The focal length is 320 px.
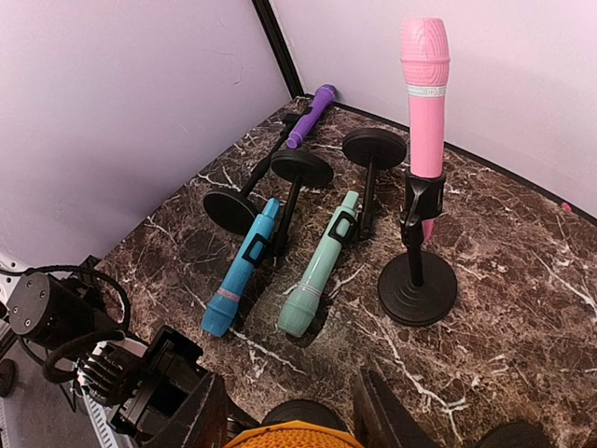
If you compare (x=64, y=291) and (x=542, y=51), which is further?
(x=542, y=51)

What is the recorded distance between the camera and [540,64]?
309 millimetres

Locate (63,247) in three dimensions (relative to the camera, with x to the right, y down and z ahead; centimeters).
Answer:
(-55.9, 5.7, 65.6)

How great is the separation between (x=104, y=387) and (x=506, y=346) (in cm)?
42.4

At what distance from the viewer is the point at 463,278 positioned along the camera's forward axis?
0.40 m

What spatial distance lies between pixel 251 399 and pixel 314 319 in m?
0.14

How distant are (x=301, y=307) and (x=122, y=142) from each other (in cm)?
54.9

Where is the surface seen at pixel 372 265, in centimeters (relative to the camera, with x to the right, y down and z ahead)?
(12.3, 6.1, 46.1)

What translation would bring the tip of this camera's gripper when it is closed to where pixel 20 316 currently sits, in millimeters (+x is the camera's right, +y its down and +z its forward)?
(-212, 21, 89)

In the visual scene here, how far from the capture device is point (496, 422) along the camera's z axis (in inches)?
10.69

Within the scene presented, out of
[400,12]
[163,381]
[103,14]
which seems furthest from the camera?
[103,14]

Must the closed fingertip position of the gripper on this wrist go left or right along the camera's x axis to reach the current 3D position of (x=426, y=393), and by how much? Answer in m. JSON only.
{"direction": "right", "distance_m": 0.166}

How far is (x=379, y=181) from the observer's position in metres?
0.55

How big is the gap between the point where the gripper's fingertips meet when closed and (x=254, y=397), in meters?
0.36

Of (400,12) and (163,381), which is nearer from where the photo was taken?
(163,381)

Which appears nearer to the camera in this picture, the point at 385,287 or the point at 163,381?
the point at 163,381

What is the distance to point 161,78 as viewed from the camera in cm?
63.4

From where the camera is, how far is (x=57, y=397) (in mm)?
475

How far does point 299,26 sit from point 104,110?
0.49 metres

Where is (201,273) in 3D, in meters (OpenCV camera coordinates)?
(-0.160, 0.087, 0.560)

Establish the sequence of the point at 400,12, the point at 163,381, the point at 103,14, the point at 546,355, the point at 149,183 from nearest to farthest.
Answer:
the point at 163,381, the point at 546,355, the point at 400,12, the point at 103,14, the point at 149,183

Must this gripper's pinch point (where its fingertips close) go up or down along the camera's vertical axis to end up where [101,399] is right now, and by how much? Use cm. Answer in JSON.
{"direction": "down", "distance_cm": 5.5}

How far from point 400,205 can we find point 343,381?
29.1 cm

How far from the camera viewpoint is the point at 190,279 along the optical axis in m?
0.56

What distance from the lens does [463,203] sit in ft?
1.53

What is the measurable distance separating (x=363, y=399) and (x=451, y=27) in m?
0.52

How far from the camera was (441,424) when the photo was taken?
0.976 ft
